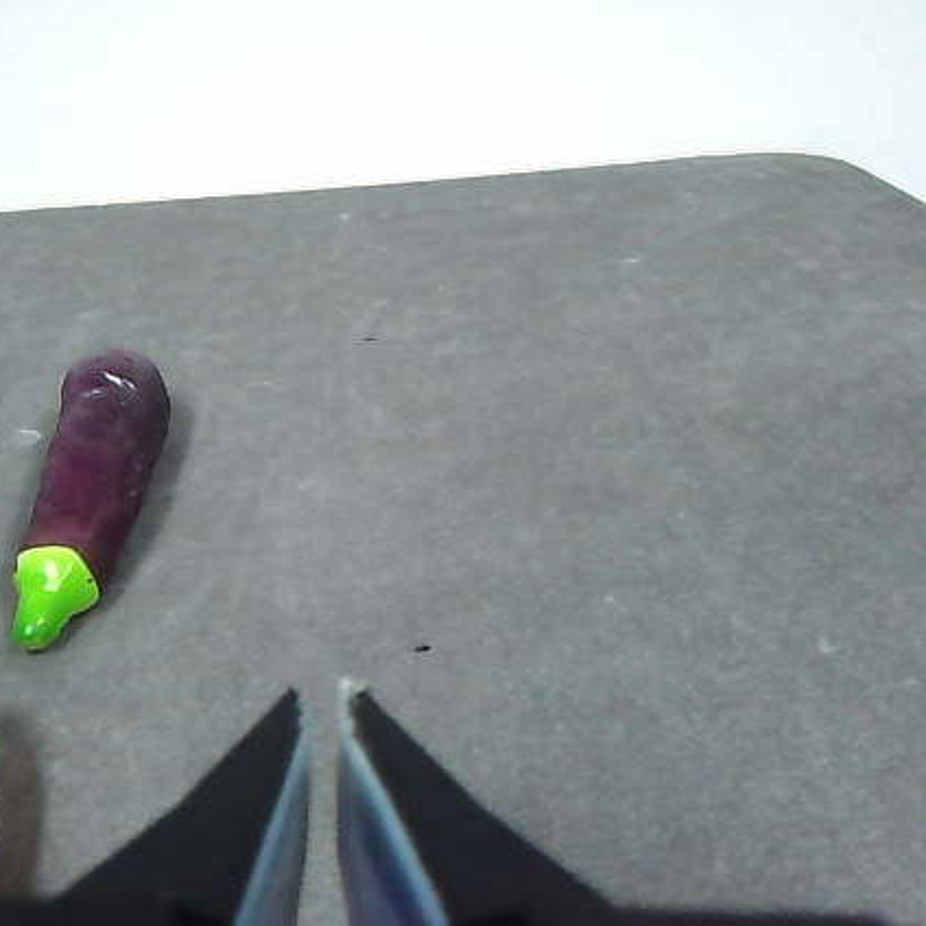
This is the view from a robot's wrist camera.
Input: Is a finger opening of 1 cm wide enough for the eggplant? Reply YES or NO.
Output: NO.
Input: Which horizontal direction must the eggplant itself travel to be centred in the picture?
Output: right
